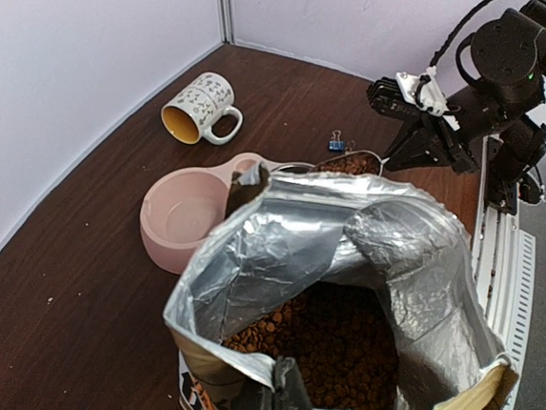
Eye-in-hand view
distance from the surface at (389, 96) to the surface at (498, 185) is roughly 40 cm
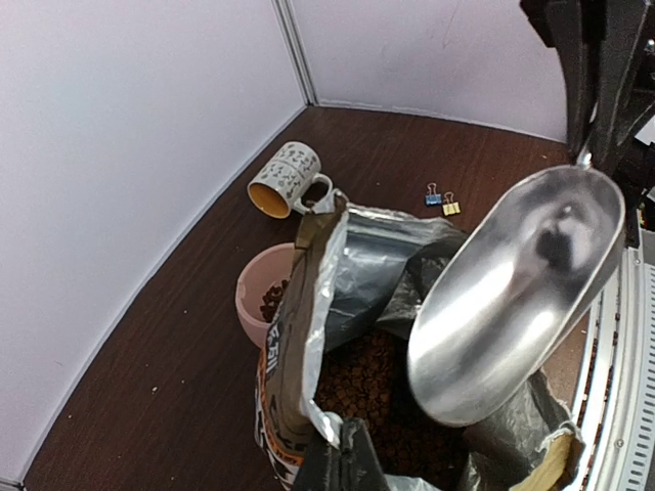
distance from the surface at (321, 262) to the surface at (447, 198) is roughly 47 cm
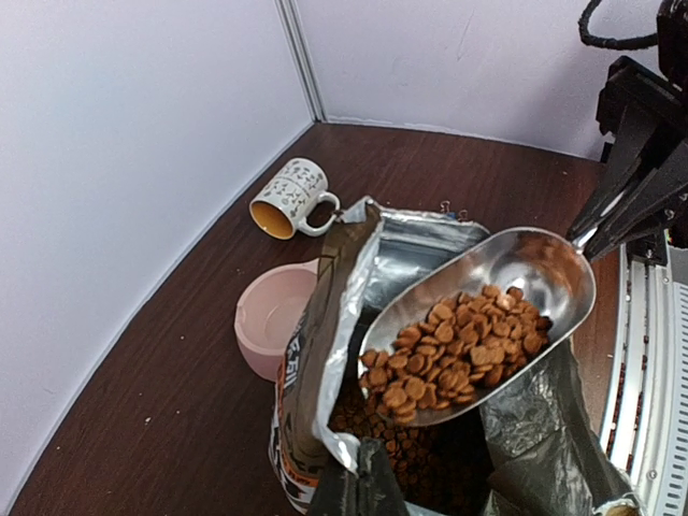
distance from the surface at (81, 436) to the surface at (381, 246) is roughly 58 cm
